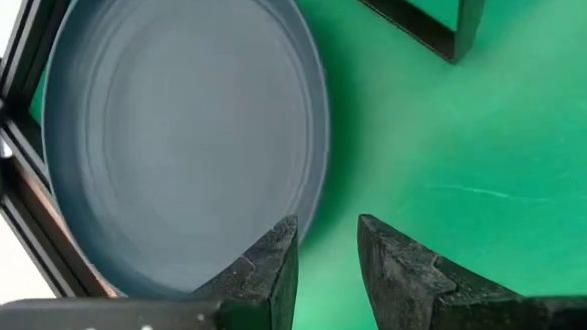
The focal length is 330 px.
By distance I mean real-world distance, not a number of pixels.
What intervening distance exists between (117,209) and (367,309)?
0.589 ft

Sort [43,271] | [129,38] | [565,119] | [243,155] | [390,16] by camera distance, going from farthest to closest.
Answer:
[43,271] → [129,38] → [243,155] → [390,16] → [565,119]

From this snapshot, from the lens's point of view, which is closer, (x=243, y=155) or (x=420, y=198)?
(x=420, y=198)

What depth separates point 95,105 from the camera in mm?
234

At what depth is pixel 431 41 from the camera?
0.475 ft

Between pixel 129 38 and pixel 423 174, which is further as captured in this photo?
pixel 129 38

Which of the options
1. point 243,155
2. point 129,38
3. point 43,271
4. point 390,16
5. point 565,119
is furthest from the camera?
point 43,271

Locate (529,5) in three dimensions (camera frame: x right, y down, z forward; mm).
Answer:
(95, -64, 130)

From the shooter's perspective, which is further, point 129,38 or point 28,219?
point 28,219

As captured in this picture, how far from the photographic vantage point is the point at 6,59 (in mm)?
275

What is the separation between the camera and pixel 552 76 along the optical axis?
0.416 ft

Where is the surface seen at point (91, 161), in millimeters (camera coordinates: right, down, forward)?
(-146, -2, 236)

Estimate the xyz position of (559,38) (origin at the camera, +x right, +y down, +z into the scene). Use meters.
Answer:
(0.104, -0.050, 0.126)

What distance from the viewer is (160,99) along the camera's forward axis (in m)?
0.21

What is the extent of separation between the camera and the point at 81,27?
8.95 inches

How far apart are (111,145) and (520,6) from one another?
249 millimetres

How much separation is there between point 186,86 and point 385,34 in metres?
0.12

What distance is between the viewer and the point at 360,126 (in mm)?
159

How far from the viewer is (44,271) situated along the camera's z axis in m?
0.26

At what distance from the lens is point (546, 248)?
0.420ft

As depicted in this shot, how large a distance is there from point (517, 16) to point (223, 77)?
145 mm

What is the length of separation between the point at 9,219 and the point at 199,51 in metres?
0.24

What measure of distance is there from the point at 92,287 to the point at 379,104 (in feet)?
0.82
